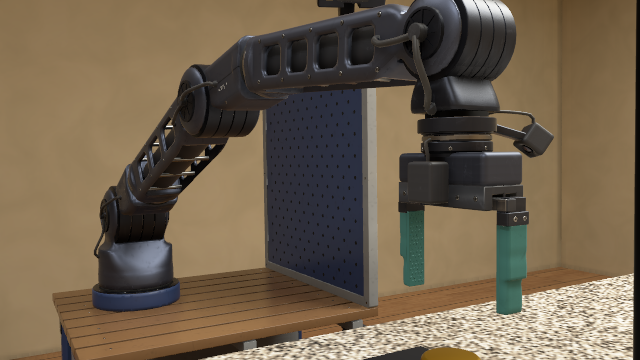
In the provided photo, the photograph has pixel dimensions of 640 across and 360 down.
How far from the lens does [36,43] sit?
3.338 m

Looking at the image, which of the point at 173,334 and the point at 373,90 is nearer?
the point at 173,334

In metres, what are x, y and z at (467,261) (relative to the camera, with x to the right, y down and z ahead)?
(1.360, 0.752, 5.147)

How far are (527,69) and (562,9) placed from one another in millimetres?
805

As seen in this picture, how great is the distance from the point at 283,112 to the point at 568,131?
4.857 meters

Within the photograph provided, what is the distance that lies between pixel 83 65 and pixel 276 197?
2.392 m

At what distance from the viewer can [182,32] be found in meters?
3.772

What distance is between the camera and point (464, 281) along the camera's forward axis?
16.849 ft

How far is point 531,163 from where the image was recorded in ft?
18.181

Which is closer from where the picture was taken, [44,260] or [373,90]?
[373,90]

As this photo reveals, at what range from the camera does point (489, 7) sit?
47.3cm

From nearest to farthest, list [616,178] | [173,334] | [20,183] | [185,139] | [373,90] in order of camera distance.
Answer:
[185,139]
[173,334]
[373,90]
[20,183]
[616,178]

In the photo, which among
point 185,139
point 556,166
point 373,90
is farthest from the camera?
point 556,166

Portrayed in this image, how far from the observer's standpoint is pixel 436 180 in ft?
1.557

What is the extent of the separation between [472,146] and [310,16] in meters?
3.978

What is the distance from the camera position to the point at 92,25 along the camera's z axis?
349.0cm

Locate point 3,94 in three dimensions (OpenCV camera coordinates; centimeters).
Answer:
(-184.9, -49.9, 326.0)

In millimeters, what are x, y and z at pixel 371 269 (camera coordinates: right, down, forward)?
(114, 199, 1239)

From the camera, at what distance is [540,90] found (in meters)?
5.576

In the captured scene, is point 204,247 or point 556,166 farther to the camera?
point 556,166

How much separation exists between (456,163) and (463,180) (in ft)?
0.054

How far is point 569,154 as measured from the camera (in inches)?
222.84

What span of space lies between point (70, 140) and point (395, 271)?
2730 mm
